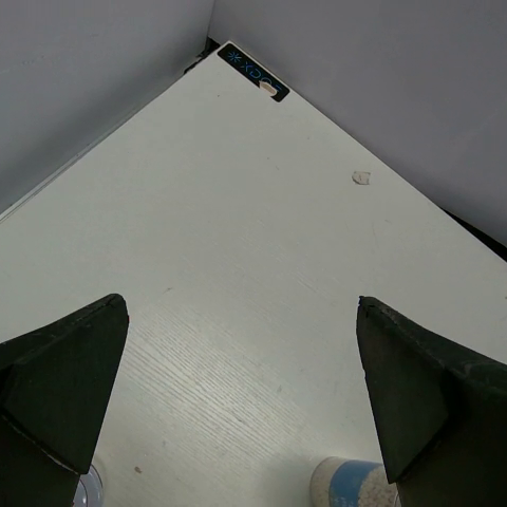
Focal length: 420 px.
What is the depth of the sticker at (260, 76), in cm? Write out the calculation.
True span ≈ 11.0 cm
Edges: (223, 47), (284, 96)
Span in the image = √((284 - 223)² + (96 - 47)²) = 78 px
Distance = focal length · true span / span in the image = 420 · 11.0 / 78 = 59.2 cm
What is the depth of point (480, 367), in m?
0.083
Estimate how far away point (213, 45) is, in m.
0.614
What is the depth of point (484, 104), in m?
0.481
